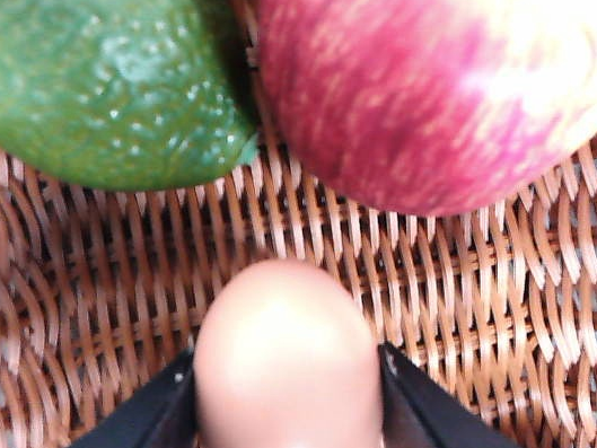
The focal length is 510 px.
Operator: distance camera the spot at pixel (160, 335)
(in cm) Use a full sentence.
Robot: Relative to the camera, the spot at pixel (160, 335) sits at a depth of 13.9 cm.
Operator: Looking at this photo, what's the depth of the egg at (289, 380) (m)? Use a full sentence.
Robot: The distance between the lens and the egg at (289, 380) is 0.098 m.
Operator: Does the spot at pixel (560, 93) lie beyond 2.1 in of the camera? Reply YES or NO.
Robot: YES
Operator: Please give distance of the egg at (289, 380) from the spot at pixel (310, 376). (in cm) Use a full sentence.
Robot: The egg at (289, 380) and the spot at pixel (310, 376) sit about 0.4 cm from each other.
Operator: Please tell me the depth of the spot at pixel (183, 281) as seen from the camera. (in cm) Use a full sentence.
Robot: The distance from the camera to the spot at pixel (183, 281) is 13.9 cm.
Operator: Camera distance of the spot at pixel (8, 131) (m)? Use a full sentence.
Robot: The distance from the camera to the spot at pixel (8, 131) is 0.094 m.
